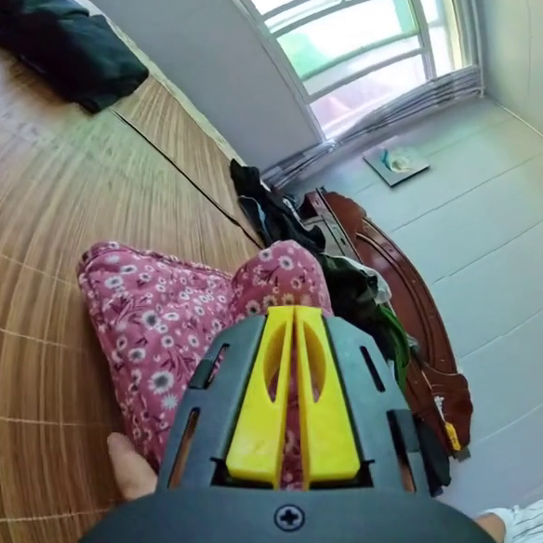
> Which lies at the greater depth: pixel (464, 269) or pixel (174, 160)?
pixel (464, 269)
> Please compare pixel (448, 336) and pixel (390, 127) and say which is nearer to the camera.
pixel (448, 336)
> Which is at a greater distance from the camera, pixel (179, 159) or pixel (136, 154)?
pixel (179, 159)
